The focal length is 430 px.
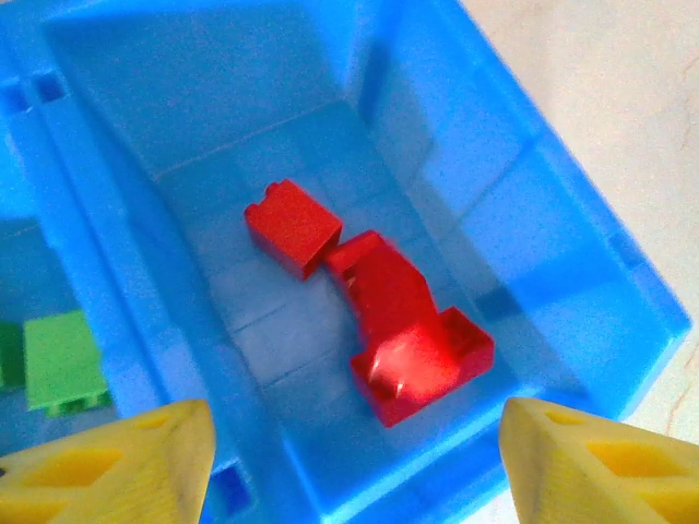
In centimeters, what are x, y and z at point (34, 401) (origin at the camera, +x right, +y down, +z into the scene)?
(-13.2, 5.9, 17.8)

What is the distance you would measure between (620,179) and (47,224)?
1.021 feet

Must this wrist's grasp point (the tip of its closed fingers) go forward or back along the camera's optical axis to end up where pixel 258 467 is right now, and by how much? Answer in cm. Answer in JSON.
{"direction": "forward", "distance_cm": 3.7}

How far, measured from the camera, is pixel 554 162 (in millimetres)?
149

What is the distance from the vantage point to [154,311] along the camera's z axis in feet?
0.39

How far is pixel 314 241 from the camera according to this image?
0.21m

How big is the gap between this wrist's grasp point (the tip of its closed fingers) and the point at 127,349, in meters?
0.07

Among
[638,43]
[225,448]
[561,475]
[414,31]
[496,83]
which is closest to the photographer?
[561,475]

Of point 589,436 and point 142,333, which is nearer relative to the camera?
point 589,436

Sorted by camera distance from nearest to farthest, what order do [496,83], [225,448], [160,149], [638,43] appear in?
[225,448], [496,83], [160,149], [638,43]

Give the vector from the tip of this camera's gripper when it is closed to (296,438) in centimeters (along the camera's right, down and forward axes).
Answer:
(-2.8, 5.4, 12.0)

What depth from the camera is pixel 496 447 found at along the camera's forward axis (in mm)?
194

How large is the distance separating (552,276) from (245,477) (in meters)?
0.14

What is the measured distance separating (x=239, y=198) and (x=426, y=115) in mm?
112

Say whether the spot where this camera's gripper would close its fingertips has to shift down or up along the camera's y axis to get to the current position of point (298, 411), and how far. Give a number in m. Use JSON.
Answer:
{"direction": "down", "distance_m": 0.041}

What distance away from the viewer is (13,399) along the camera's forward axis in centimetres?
20.4

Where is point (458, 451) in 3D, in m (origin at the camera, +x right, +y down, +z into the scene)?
(0.054, 0.095, 0.214)

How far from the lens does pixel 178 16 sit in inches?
6.31

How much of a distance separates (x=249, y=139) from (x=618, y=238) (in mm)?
190

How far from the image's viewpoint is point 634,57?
30.8cm

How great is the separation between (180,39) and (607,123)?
0.892ft

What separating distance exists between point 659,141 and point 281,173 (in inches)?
10.11

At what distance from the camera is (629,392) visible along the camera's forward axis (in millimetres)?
161

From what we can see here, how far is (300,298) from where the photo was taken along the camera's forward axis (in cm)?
23.3

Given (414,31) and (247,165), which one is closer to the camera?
(414,31)

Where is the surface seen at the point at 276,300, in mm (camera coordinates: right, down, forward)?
(-39, 21, 231)

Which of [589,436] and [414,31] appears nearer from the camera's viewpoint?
[589,436]
